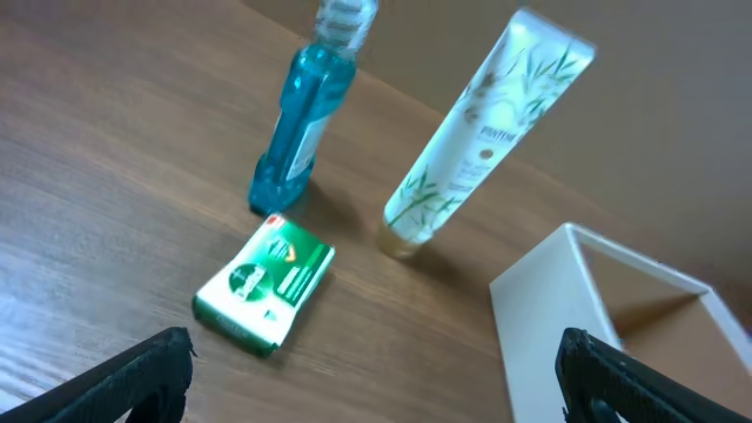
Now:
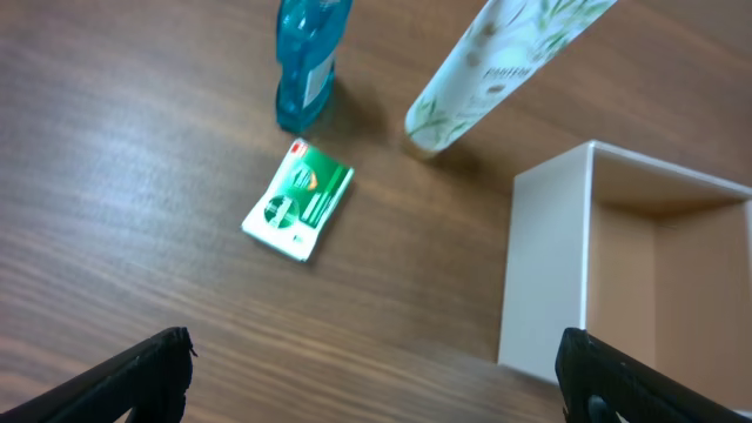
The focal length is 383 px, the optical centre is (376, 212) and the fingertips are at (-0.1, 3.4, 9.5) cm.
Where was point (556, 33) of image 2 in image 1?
[536, 98]
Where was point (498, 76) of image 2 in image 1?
[489, 139]
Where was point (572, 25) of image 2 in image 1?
[548, 92]
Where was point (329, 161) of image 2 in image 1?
[309, 237]
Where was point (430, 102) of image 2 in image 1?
[419, 177]
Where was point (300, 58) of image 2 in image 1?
[308, 101]
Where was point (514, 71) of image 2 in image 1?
[502, 135]
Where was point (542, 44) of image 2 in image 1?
[525, 108]
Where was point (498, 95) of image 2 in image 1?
[487, 163]
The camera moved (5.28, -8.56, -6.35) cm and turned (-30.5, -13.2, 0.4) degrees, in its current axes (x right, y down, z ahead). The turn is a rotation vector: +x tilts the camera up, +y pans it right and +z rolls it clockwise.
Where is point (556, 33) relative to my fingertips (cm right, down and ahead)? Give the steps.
Match in image 1: (536, 98)
Lens distortion: small
Corrected for the turn = (536, 98) rotated by (30.5, 13.2, -0.4) degrees = (764, -263)
Disparity in y = -263 - 33 = -296 px
Pixels from centre = -263 - 212 = -475 px
Depth = (focal length * move down - pixels from centre * move ahead) / disparity = (383 * (-8.56) - (-475) * (-6.35)) / (-296) = (-3278.48 - 3016.25) / (-296) = -6294.73 / (-296) = 21.3 cm
Right of the camera ≈ 10.1 cm
Down from the camera ≈ -10.1 cm
Offset = (right, down, depth) - fingertips = (10.1, -10.1, 21.3) - (-0.1, 3.4, 9.5) = (10.2, -13.5, 11.8) cm
Would closing now pinch that exact spot? no
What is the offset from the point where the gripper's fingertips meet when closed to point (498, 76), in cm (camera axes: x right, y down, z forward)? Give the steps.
Match in image 1: (489, 139)
Lens distortion: small
Corrected for the turn = (489, 139) rotated by (30.5, 13.2, -0.4) degrees = (654, -158)
Disparity in y = -158 - 76 = -234 px
Pixels from centre = -158 - 212 = -370 px
Depth = (focal length * move down - pixels from centre * move ahead) / disparity = (383 * (-8.56) - (-370) * (-6.35)) / (-234) = (-3278.48 - 2349.5) / (-234) = -5627.98 / (-234) = 24.1 cm
Right of the camera = (x - centre x) * depth / focal length = (498 - 376) * 24.1 / 383 = 7.7 cm
Down from the camera = (y - centre y) * depth / focal length = (76 - 212) * 24.1 / 383 = -8.6 cm
Offset = (right, down, depth) - fingertips = (7.7, -8.6, 24.1) - (-0.1, 3.4, 9.5) = (7.8, -12.0, 14.6) cm
Would closing now pinch that exact spot? no
